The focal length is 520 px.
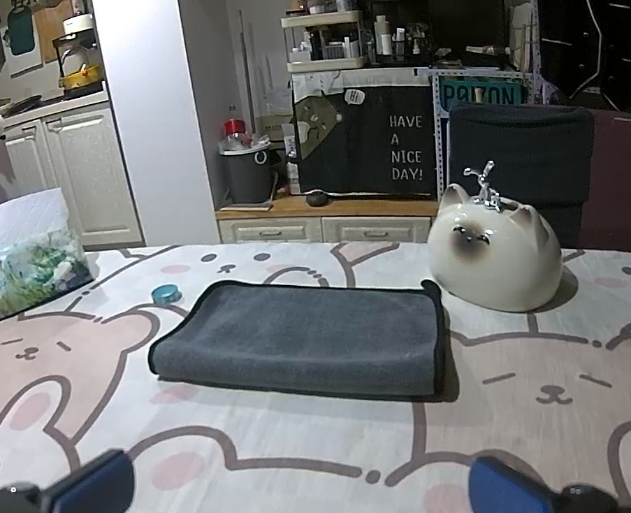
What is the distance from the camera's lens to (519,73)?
6.353 ft

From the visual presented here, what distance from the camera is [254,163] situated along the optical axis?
7.800ft

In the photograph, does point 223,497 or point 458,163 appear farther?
point 458,163

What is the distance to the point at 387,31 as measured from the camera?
2045 millimetres

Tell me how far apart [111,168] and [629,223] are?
7.780 ft

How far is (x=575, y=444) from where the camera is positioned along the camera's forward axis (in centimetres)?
38.2

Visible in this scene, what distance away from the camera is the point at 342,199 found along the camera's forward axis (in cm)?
238.3

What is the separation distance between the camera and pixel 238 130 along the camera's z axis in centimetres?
247.2

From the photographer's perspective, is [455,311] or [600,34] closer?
[455,311]

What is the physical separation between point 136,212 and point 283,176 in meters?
0.764

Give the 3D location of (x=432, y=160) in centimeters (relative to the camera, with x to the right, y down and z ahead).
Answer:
(50.4, -42.5, 219.6)

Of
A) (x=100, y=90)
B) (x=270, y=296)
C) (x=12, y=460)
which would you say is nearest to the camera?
(x=12, y=460)

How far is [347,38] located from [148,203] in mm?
1237

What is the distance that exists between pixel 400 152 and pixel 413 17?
2.014ft

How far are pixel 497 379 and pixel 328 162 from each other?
6.369 ft

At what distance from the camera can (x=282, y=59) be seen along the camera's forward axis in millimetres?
2519

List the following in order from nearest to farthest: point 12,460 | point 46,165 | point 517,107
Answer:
point 12,460 → point 517,107 → point 46,165

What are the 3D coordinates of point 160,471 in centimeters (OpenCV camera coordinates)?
(-13.4, 18.1, 40.5)

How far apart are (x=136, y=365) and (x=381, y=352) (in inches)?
10.66

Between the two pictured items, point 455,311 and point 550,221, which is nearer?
point 455,311

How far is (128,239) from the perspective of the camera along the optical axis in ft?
8.719

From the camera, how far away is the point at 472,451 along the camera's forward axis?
393 mm

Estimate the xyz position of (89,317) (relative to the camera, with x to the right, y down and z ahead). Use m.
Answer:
(-0.308, 0.076, 0.661)
